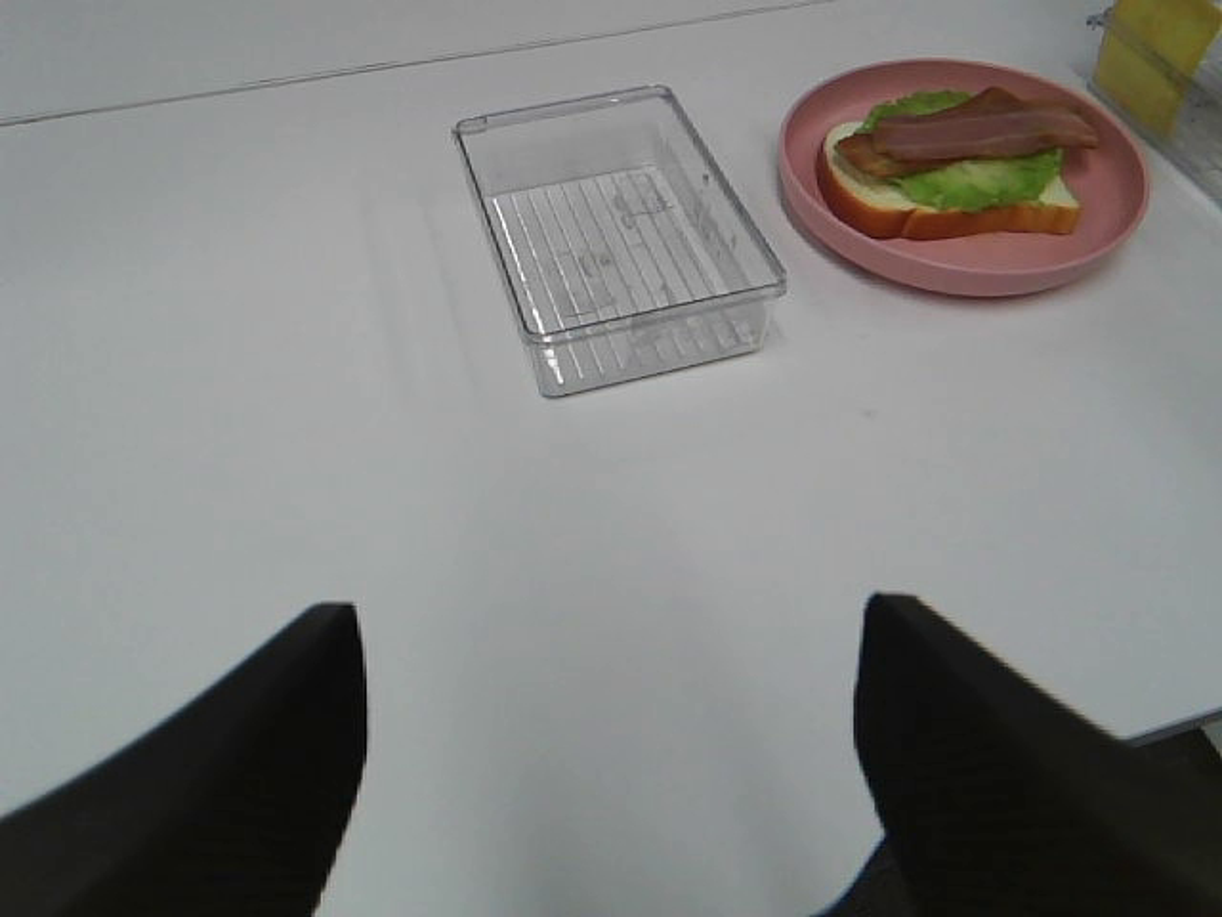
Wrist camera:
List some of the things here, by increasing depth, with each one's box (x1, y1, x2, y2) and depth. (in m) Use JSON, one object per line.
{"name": "bread slice", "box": [817, 122, 1081, 241], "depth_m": 0.533}
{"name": "green lettuce leaf", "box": [857, 90, 1064, 212], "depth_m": 0.536}
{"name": "clear plastic basket", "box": [454, 86, 785, 397], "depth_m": 0.546}
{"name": "bacon strip", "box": [871, 90, 1098, 162], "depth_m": 0.553}
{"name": "pink plate", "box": [779, 59, 1149, 296], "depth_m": 0.556}
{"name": "clear plastic basket", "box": [1088, 10, 1222, 204], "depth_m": 0.583}

